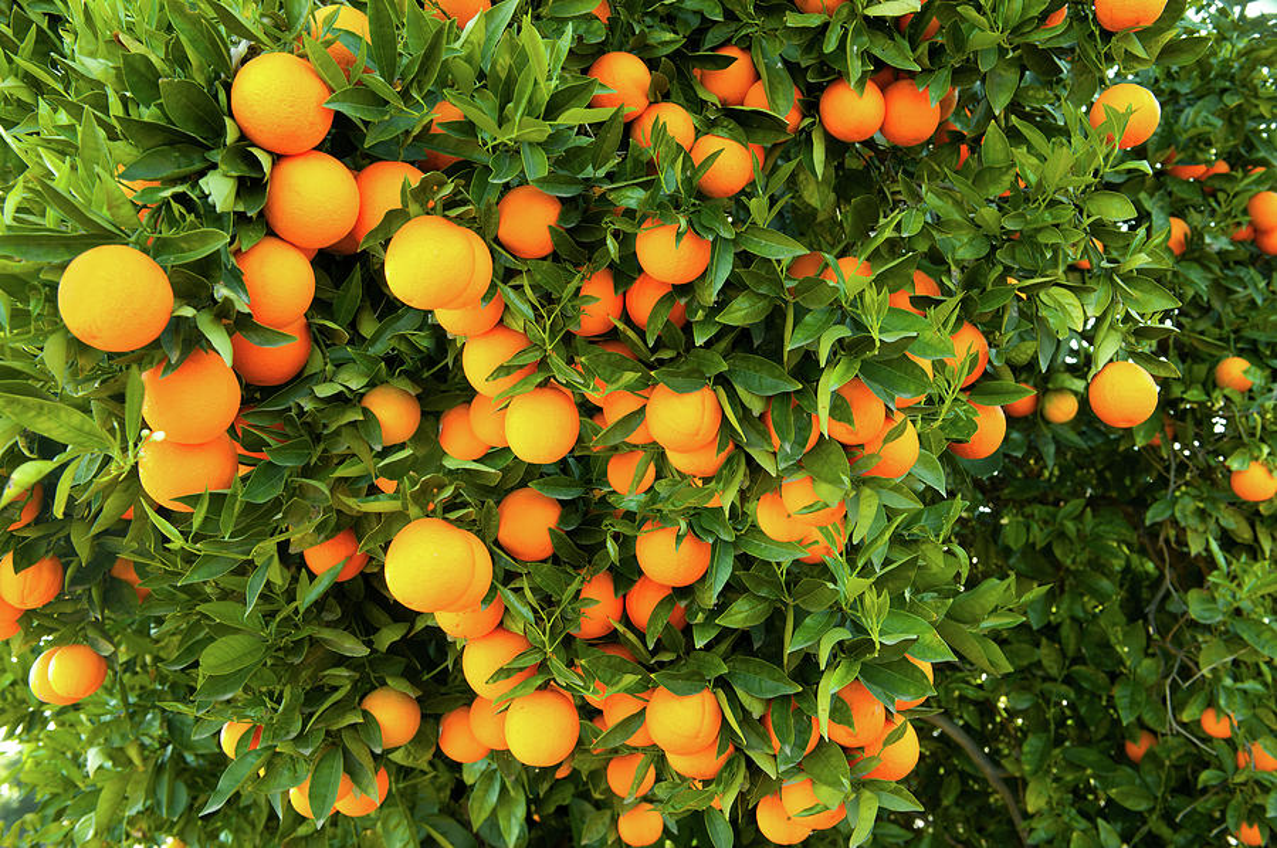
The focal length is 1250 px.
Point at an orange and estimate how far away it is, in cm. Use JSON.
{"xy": [115, 301], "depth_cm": 78.3}
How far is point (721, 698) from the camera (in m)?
1.013
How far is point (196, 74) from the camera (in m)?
0.886
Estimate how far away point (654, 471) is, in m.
1.042
